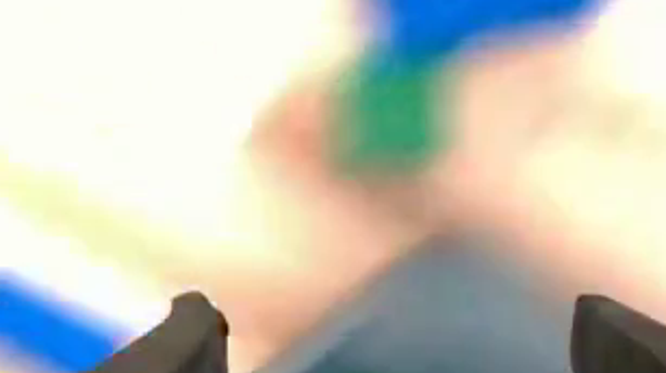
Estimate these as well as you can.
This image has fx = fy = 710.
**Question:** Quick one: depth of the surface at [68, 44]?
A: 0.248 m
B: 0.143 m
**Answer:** A

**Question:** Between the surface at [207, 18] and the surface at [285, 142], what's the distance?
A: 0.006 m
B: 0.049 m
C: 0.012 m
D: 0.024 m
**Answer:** B

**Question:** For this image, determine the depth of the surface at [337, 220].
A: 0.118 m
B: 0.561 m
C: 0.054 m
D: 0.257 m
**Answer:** D

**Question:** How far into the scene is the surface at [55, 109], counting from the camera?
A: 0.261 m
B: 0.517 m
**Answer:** A

